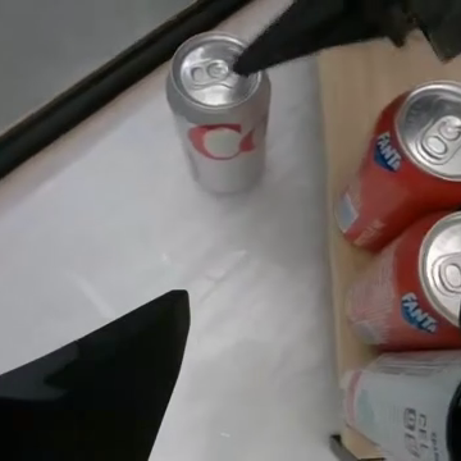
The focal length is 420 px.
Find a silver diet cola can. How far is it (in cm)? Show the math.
Location: (218, 97)
Endpoints: (173, 112), (266, 112)
Size in pixels = 266 - 173 = 93 px
Actual size ~ 5.7 cm
Distance from the camera = focal length * actual size / size in pixels = 420 * 5.7 / 93 = 25.7 cm
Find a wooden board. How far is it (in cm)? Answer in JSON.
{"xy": [369, 71], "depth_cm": 34.8}
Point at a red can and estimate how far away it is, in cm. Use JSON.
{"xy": [434, 154], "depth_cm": 19.3}
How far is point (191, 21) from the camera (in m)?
0.38
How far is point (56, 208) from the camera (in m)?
0.33
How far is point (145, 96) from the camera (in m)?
0.37
